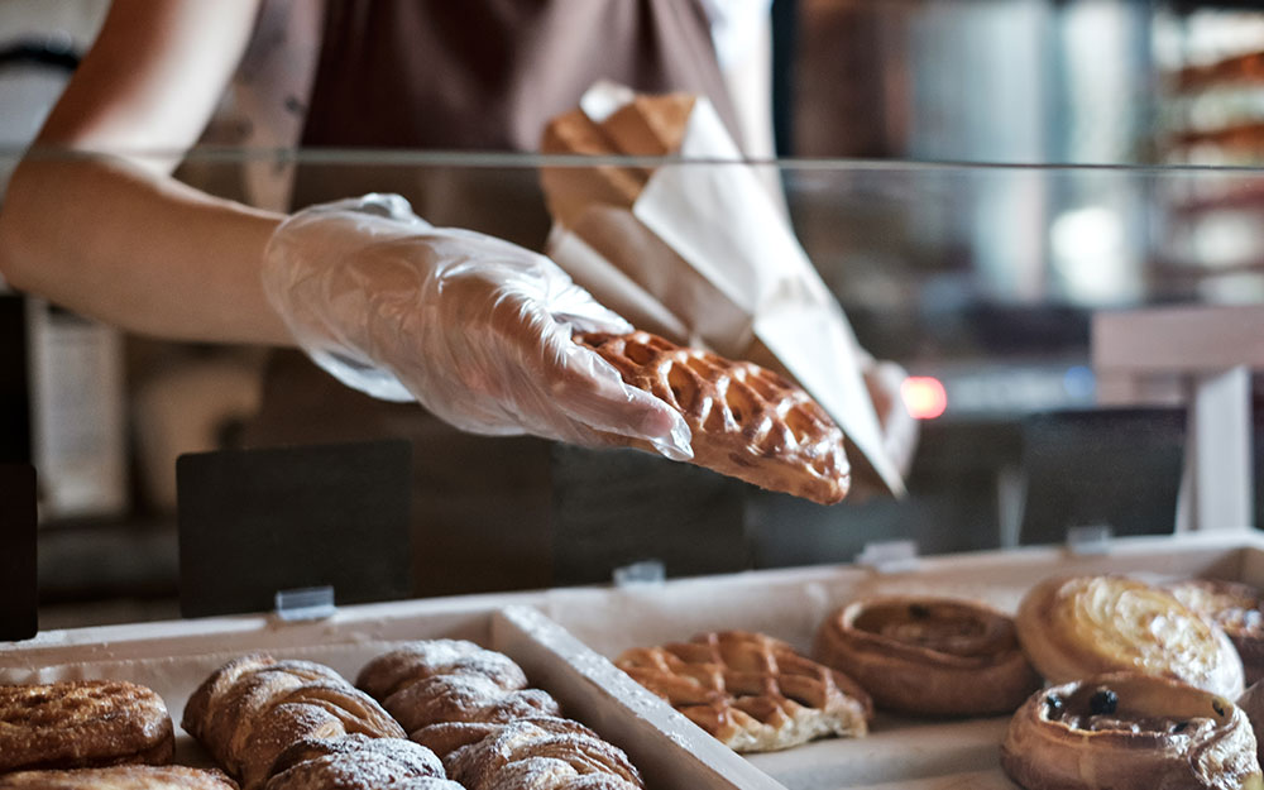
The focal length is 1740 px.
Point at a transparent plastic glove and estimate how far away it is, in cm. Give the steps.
Pixel: (453, 324)
Edge pixels: (271, 240), (688, 434)
Size in pixels = √((688 - 271)² + (434 - 240)²) = 460 px
Physical size ≈ 19.6 cm
Distance = focal length × physical size / size in pixels = 1740 × 19.6 / 460 = 74.1 cm
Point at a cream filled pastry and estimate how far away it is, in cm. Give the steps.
Pixel: (1124, 633)
Edge pixels: (1018, 613), (1240, 661)
Size in pixels = √((1240 - 1018)² + (661 - 613)²) = 227 px
Physical size ≈ 10.6 cm
Distance = focal length × physical size / size in pixels = 1740 × 10.6 / 227 = 81.3 cm
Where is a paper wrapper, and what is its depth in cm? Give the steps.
Pixel: (709, 266)
Edge pixels: (546, 137), (903, 482)
Size in pixels = √((903 - 546)² + (482 - 137)²) = 496 px
Physical size ≈ 24.0 cm
Distance = focal length × physical size / size in pixels = 1740 × 24.0 / 496 = 84.2 cm
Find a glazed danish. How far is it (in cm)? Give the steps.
Pixel: (751, 689)
Edge pixels: (617, 659), (870, 717)
Size in pixels = √((870 - 617)² + (717 - 659)²) = 260 px
Physical size ≈ 12.0 cm
Distance = focal length × physical size / size in pixels = 1740 × 12.0 / 260 = 80.3 cm
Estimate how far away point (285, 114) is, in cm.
106.5
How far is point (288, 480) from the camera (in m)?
0.793
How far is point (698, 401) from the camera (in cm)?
70.5
